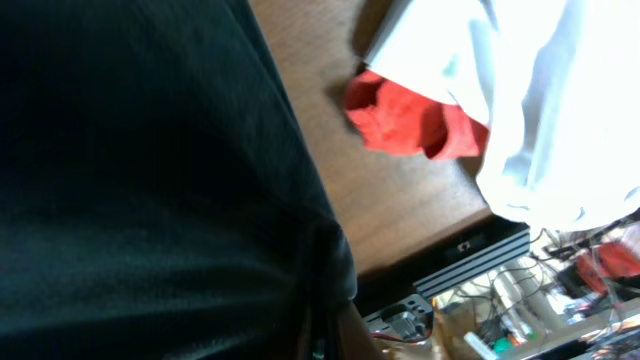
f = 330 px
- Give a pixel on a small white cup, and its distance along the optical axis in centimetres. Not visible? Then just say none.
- none
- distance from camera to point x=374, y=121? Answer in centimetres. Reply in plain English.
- Somewhere near 13.8 centimetres.
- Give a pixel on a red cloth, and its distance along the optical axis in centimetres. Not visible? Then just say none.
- x=410, y=119, 14.4 centimetres
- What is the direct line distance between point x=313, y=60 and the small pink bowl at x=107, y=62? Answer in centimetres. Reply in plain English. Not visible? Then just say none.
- none
